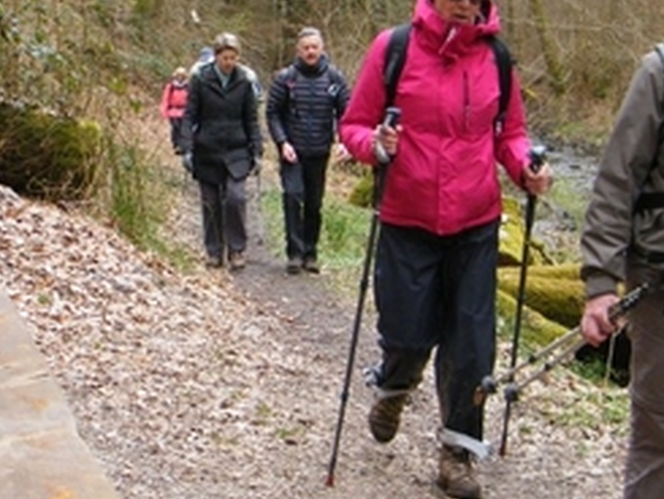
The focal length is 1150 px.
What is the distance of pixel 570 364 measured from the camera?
7.92m

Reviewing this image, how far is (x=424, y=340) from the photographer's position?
16.4 ft

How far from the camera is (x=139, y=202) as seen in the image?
1047 centimetres

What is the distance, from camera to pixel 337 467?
5462mm

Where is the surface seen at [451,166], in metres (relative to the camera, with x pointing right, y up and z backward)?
(0.48, 0.34, -4.77)

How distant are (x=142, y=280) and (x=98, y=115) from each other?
12.9 feet

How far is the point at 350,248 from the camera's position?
12392 mm

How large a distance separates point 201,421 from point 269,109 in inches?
209

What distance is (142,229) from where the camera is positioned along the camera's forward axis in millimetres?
10222

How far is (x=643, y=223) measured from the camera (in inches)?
158

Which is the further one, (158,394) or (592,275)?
(158,394)

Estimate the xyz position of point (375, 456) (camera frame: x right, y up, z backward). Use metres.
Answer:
(0.21, -1.02, -5.67)

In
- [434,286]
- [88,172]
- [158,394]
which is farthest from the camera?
[88,172]

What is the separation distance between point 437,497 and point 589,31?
2188 centimetres

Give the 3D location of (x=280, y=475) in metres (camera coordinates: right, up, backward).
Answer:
(-0.24, -1.04, -5.30)

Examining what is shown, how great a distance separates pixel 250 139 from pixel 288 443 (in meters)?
5.42

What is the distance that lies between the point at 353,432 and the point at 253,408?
61 centimetres

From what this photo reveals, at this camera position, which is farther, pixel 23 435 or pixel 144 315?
pixel 144 315

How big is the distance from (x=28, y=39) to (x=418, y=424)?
6643 mm

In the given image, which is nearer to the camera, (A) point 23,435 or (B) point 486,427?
(A) point 23,435

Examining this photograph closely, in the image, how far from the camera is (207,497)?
4.95m

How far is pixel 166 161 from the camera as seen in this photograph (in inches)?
699

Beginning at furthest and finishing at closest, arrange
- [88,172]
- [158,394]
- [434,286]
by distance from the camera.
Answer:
[88,172]
[158,394]
[434,286]
